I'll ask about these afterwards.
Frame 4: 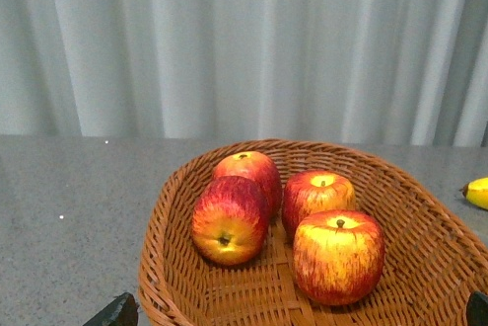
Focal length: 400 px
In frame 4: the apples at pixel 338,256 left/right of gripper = right
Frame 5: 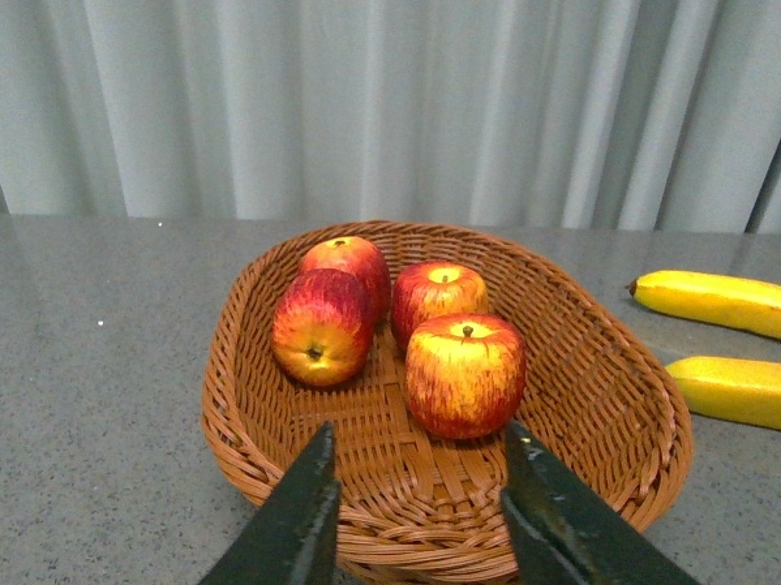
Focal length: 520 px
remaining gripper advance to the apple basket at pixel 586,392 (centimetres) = 15.9
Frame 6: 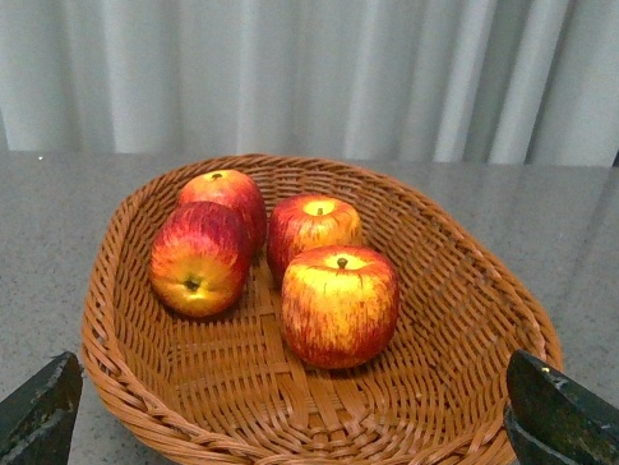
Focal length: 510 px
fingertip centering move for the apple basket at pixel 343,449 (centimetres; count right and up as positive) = 4.1, -13.4
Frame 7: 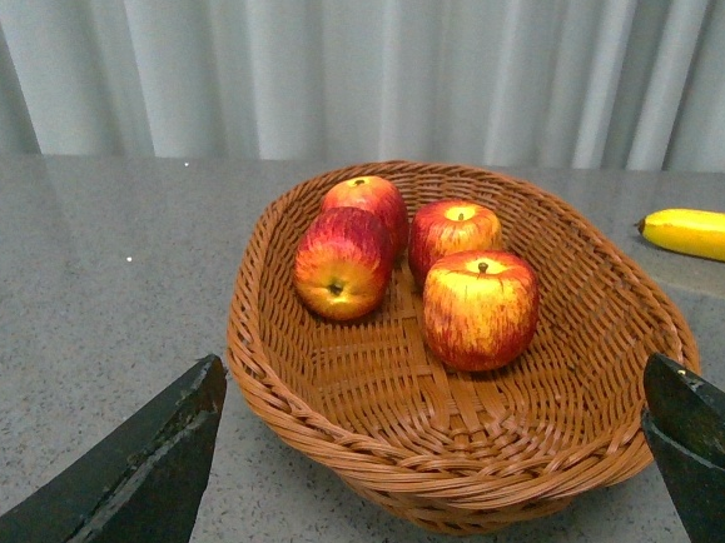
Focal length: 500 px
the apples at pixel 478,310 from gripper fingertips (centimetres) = 16.5
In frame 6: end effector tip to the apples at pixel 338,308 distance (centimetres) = 16.6
